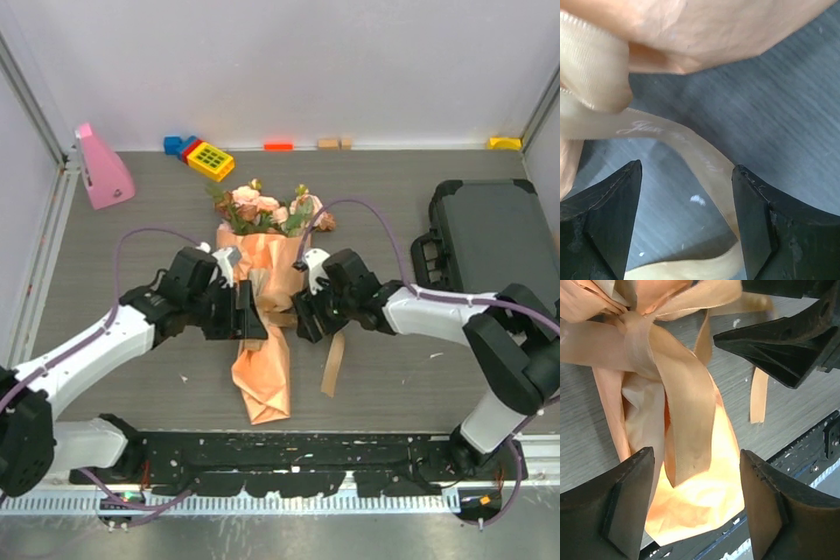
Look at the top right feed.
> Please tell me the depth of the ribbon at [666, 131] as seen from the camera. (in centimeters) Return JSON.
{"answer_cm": 15.0}
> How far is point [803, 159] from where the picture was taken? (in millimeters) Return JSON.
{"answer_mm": 147}
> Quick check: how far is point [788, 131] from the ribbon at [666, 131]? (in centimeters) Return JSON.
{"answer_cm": 7.1}
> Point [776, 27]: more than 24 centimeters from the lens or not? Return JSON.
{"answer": false}
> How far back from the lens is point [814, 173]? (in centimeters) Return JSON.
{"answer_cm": 14.7}
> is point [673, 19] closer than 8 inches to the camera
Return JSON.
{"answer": true}
